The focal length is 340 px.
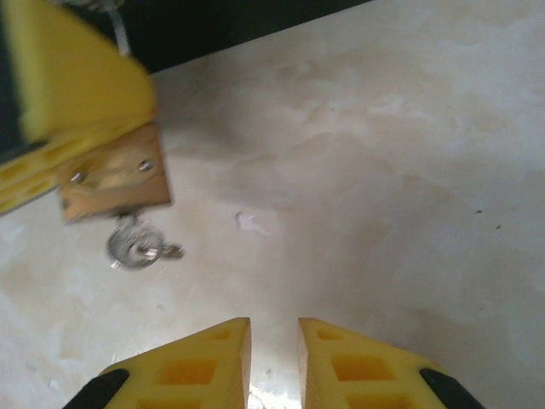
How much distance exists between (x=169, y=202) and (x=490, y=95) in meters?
0.122

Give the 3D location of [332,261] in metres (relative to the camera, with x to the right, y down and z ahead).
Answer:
(0.024, 0.021, 0.132)

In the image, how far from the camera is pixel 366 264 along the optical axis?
5.07 inches

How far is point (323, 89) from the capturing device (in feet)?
0.461

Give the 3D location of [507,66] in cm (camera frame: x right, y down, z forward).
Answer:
(8.7, -5.2, 12.3)

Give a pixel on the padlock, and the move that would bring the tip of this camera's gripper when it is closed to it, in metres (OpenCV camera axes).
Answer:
[115, 181], offset (-0.045, -0.043, 0.000)

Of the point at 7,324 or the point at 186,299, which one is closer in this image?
the point at 186,299

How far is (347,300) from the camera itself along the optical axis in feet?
0.423

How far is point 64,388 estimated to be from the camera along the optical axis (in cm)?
15.8

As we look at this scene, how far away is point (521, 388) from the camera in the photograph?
11.1cm

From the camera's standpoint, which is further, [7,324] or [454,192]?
[7,324]

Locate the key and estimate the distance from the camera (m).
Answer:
[137, 245], 0.099 m

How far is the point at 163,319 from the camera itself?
0.148 metres

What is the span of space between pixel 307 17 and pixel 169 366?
0.143 meters

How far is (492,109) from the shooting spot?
0.403 feet

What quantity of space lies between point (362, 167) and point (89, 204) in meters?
0.096

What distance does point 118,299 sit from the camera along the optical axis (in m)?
0.156

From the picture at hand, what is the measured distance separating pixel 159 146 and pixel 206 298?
0.073 meters

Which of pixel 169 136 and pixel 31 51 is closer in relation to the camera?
pixel 31 51
